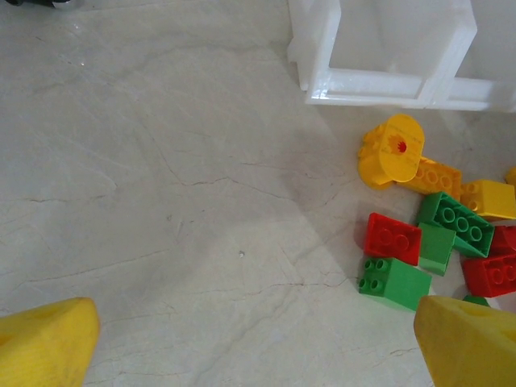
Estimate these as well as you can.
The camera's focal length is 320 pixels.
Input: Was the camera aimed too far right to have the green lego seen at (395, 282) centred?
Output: No.
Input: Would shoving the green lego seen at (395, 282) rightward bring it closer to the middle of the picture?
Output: No.
